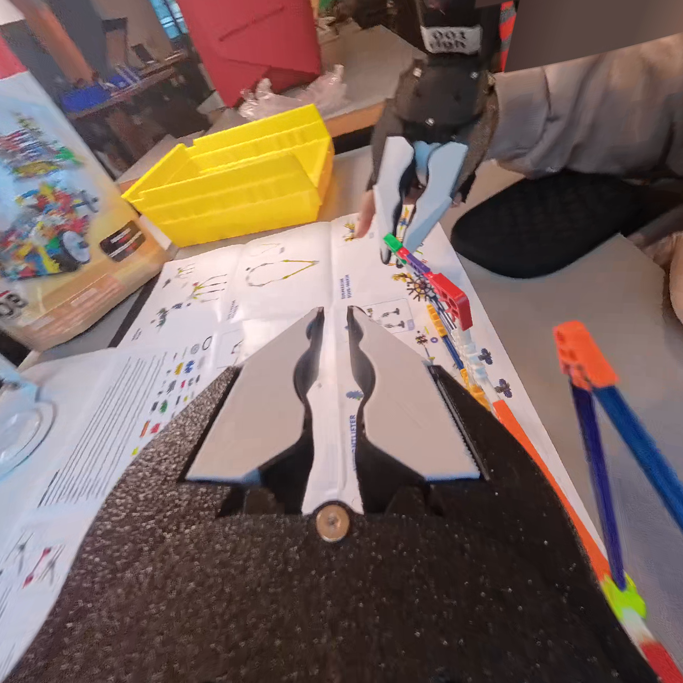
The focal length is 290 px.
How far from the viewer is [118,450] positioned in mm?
273

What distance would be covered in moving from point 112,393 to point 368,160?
0.554 m

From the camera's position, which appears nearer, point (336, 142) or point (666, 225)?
point (666, 225)

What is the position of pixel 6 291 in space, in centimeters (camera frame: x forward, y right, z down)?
(35.9, -42.0, -6.2)

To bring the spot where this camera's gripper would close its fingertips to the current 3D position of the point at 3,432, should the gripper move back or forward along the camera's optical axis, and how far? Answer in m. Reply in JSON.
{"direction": "forward", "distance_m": 0.157}

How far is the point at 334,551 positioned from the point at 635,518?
0.208 metres

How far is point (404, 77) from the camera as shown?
23.4 cm

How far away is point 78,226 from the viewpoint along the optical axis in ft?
1.250

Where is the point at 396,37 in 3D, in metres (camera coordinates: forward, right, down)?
(0.956, 0.185, -1.016)

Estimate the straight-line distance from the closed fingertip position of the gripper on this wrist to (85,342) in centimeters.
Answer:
43.6

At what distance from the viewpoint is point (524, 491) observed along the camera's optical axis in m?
0.061

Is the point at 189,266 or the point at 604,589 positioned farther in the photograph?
the point at 189,266

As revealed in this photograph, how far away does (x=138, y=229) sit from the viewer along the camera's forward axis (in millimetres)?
443

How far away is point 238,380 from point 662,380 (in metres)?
0.277

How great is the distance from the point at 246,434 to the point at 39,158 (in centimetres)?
49.6

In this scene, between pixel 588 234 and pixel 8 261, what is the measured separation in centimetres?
64.7

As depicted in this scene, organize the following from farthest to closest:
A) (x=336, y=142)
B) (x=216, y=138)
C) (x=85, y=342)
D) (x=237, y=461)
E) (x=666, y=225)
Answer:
(x=336, y=142) > (x=216, y=138) > (x=85, y=342) > (x=666, y=225) > (x=237, y=461)

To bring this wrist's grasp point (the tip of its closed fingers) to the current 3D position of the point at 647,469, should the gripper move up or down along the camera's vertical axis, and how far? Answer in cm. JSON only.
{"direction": "down", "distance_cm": 4.1}

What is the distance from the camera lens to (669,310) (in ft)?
0.744

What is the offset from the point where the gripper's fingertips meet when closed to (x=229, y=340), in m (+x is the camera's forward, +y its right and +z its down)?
(0.178, -0.129, 0.013)

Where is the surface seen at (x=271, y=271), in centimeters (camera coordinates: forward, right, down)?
(39.4, -9.7, -9.6)

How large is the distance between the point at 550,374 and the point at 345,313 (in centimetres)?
19.0

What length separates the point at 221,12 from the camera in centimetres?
69.1

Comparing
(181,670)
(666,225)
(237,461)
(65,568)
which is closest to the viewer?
(181,670)

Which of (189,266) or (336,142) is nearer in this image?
(189,266)

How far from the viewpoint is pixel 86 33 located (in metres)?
2.184

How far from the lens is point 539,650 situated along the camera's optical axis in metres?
0.039
